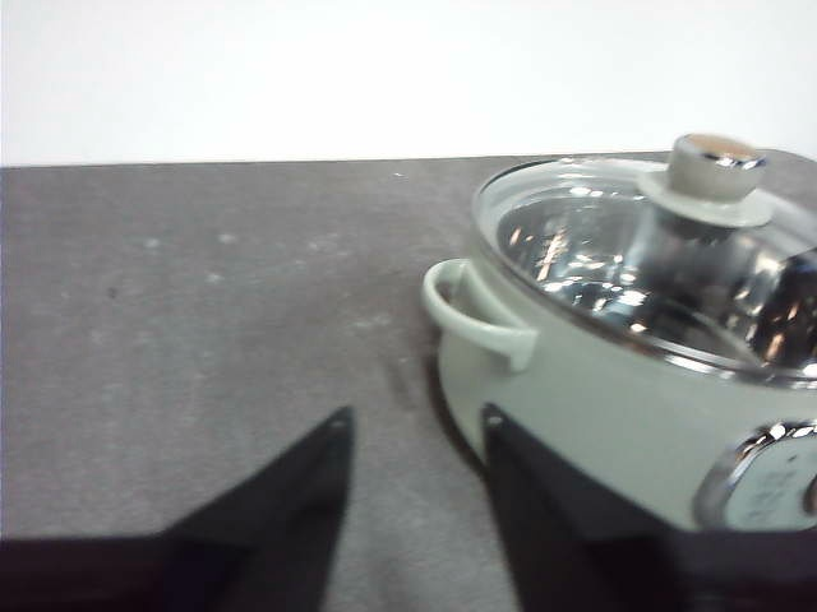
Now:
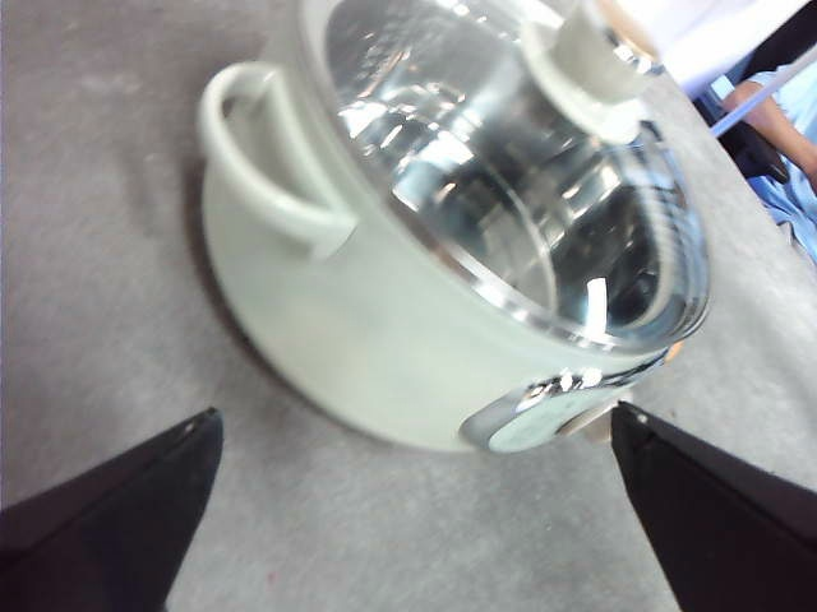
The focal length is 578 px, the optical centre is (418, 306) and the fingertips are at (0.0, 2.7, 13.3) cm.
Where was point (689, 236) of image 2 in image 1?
out of view
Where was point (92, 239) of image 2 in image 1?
[371, 418]
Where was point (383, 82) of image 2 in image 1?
[554, 264]
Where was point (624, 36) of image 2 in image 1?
[719, 151]
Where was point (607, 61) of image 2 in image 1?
[714, 172]
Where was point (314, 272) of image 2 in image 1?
[518, 382]
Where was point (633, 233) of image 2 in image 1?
[814, 301]
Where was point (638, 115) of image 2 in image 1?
[765, 199]
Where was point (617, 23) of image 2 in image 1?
[708, 145]
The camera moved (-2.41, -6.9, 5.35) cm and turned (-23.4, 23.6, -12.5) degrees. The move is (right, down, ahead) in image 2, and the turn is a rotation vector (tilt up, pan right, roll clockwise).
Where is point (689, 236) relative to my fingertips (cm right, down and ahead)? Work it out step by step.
Same point in image 1: out of view, so can't triangulate
Depth ~ 31.4 cm
Right of the camera = (x - centre x) * depth / focal length = (689 - 418) * 31.4 / 578 = 14.7 cm
Down from the camera = (y - centre y) * depth / focal length = (236 - 306) * 31.4 / 578 = -3.8 cm
Offset = (right, down, depth) - fingertips = (14.7, -3.8, 31.4) - (0.0, 2.7, 13.3) = (14.7, -6.5, 18.1) cm
Between the fingers? no
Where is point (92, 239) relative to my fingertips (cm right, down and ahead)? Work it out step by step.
Same point in image 1: (371, 418)
Lens distortion: small
Corrected for the turn = (371, 418) rotated by (23.4, -23.6, 12.5) degrees = (104, 131)
Shift in y = 131 - 239 = -108 px
Pixels from centre = 131 - 306 = -175 px
Depth = (focal length * move down - pixels from centre * move ahead) / shift = (578 * (-6.9) - (-175) * 5.35) / (-108) = (-3988.2 - (-936.25)) / (-108) = -3051.95 / (-108) = 28.3 cm
Right of the camera = (x - centre x) * depth / focal length = (92 - 418) * 28.3 / 578 = -16.0 cm
Down from the camera = (y - centre y) * depth / focal length = (239 - 306) * 28.3 / 578 = -3.3 cm
Offset = (right, down, depth) - fingertips = (-16.0, -3.3, 28.3) - (0.0, 2.7, 13.3) = (-16.0, -6.0, 15.0) cm
Between the fingers? no
